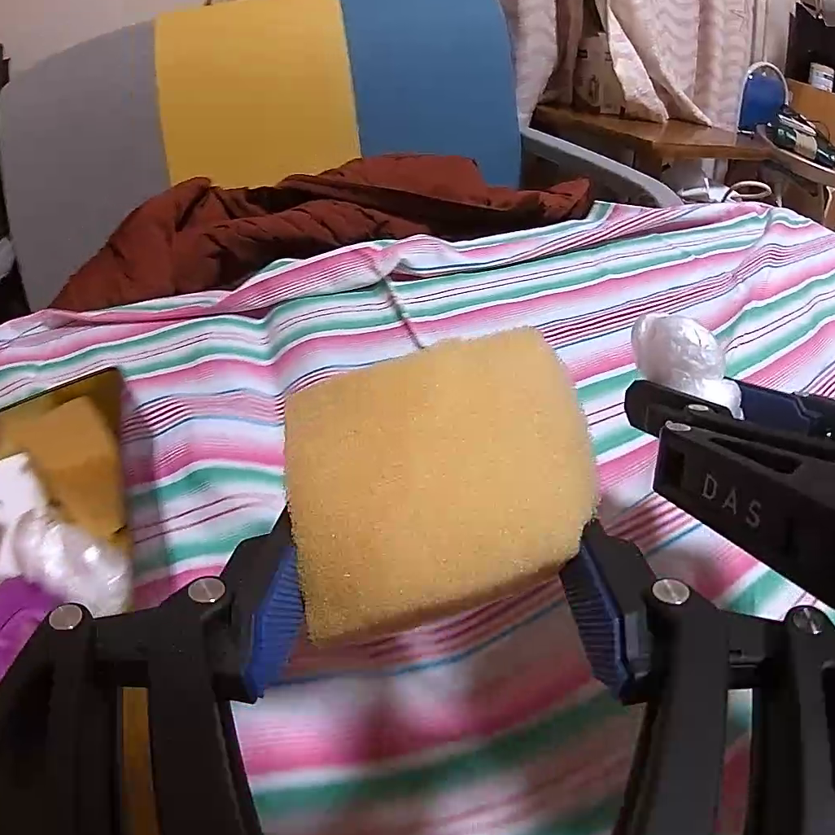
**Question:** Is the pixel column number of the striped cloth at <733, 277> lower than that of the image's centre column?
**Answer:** No.

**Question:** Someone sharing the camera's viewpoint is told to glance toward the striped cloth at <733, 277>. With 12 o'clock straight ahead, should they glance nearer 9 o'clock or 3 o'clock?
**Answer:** 3 o'clock.

